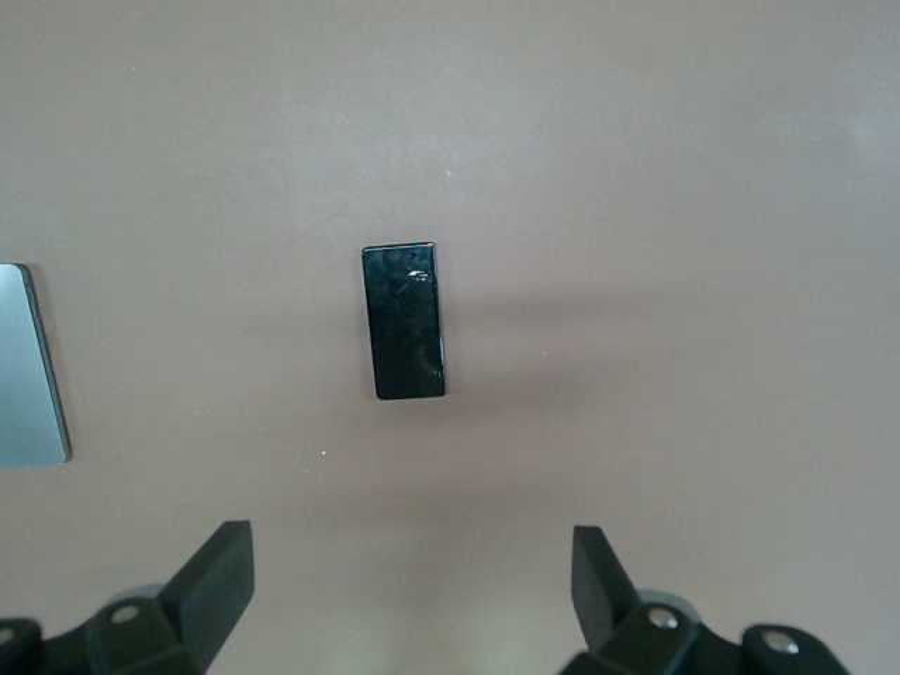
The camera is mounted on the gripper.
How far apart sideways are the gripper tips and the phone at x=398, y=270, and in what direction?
left by 4.0cm
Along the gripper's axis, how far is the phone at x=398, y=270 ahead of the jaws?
39.1cm
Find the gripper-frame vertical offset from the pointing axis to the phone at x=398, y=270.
up by 8.4cm
